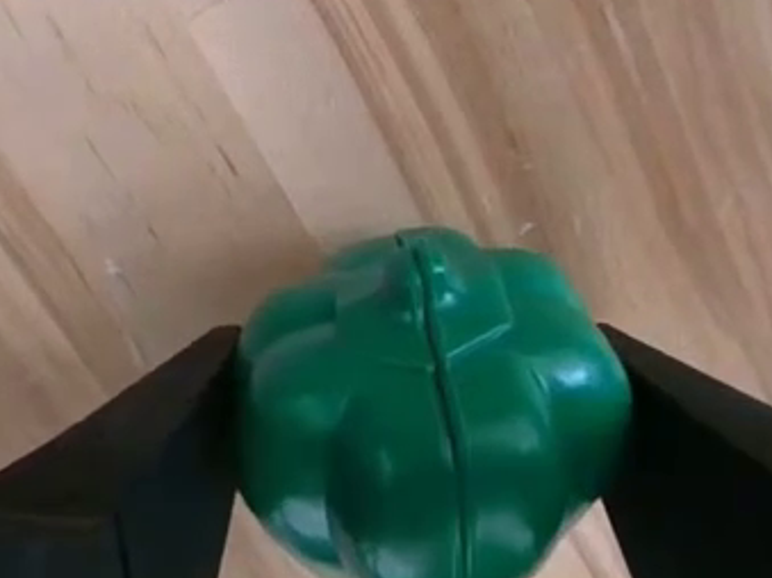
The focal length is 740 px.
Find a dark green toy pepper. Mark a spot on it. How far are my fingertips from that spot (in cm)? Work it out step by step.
Where the fingertips would meet: at (423, 357), depth ≈ 10.9 cm
Dark green toy pepper: at (436, 392), depth ≈ 8.0 cm
Forward = object depth - fingertip depth = 8.0 - 10.9 = -2.9 cm
Right of the fingertips ≈ -0.1 cm
Down from the fingertips ≈ -0.1 cm
Total distance = √(forward² + right² + down²) = √((-2.9)² + (-0.1)² + (-0.1)²) = 2.9 cm
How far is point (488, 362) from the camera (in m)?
0.082
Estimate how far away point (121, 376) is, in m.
0.124
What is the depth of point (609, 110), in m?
0.109
